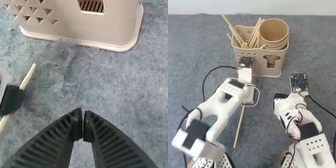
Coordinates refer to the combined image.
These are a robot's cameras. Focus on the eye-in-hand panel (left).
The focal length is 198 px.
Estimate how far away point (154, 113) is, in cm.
18.4
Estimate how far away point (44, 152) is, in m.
0.09
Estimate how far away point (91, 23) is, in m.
0.18
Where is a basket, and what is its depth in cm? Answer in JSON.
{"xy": [84, 20], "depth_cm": 17.9}
